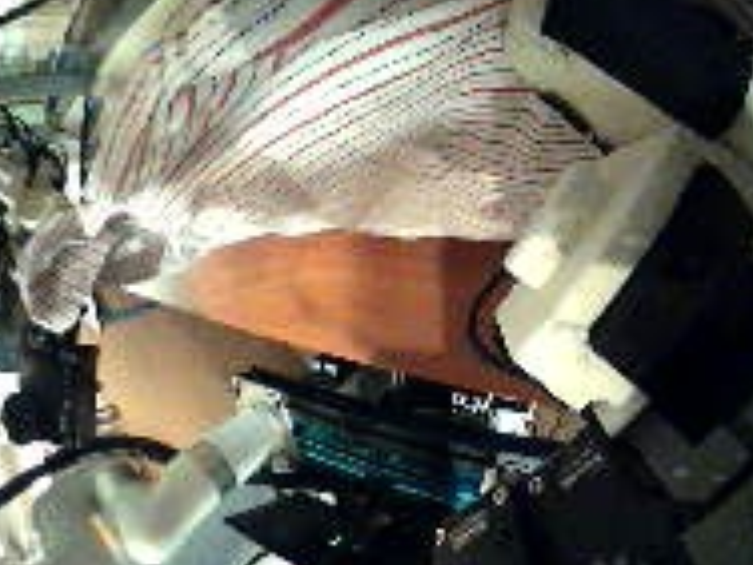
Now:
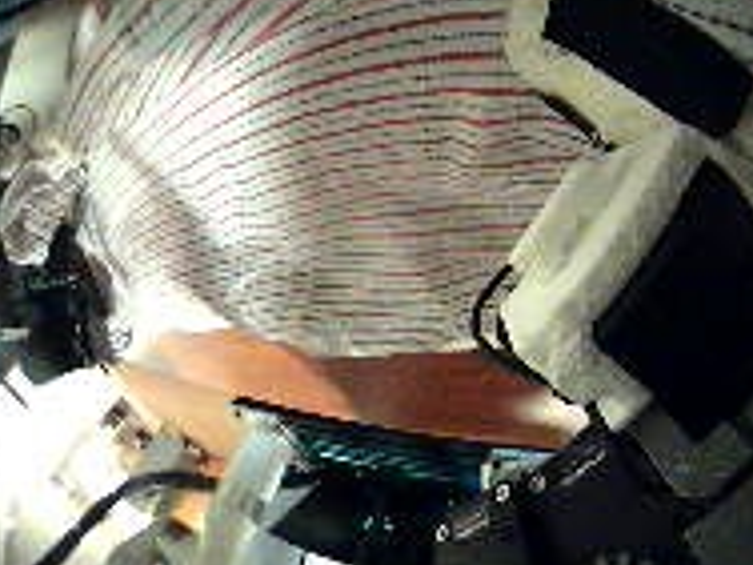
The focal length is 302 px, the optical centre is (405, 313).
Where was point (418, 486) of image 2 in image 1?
[407, 507]
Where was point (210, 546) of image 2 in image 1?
[163, 499]
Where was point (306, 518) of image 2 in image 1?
[269, 516]
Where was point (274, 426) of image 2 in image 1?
[272, 405]
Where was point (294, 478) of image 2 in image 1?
[267, 475]
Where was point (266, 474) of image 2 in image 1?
[249, 448]
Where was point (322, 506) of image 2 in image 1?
[287, 514]
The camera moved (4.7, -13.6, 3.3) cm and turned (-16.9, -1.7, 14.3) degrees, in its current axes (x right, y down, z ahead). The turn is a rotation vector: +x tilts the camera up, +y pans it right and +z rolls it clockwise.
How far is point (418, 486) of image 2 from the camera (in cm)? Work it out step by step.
Same point in image 1: (407, 507)
Lens distortion: too large to triangulate
Estimated depth: about 49.5 cm
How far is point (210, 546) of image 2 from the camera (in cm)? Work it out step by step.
Same point in image 1: (163, 499)
Lens distortion: too large to triangulate
Estimated depth: about 33.5 cm
